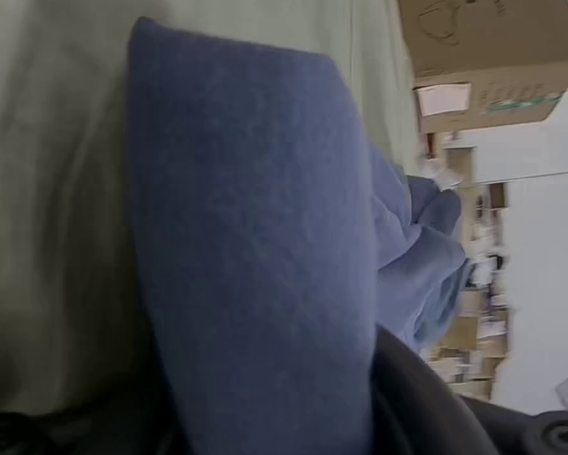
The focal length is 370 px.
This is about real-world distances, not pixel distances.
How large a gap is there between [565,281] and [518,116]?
219.6 cm

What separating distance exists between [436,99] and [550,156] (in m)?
2.391

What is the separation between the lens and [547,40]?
69.0 centimetres

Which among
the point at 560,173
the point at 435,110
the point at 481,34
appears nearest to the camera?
the point at 481,34

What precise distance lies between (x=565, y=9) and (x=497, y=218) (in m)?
2.332

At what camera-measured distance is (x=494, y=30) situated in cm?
74.5

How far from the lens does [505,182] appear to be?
2.671m

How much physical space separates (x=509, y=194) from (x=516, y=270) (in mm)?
619

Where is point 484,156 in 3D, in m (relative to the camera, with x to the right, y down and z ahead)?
(1.644, -0.508, 2.701)

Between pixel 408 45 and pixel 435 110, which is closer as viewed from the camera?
pixel 408 45

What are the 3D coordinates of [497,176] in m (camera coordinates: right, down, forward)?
(1.749, -0.342, 2.692)

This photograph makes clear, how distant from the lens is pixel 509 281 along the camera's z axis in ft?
8.669

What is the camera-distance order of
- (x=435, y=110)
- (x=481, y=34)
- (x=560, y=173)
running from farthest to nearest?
1. (x=560, y=173)
2. (x=435, y=110)
3. (x=481, y=34)

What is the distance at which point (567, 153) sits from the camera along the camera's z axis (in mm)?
2460

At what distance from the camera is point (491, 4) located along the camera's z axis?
0.743 meters

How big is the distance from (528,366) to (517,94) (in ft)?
8.624

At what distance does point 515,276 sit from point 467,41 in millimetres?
2480

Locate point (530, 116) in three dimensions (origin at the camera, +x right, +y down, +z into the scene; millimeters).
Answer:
(862, -341, 1056)

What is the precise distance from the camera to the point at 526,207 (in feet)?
8.619

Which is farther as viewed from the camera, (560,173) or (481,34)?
(560,173)

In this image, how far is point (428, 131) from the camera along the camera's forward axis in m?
1.249

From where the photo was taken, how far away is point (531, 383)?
250.8cm
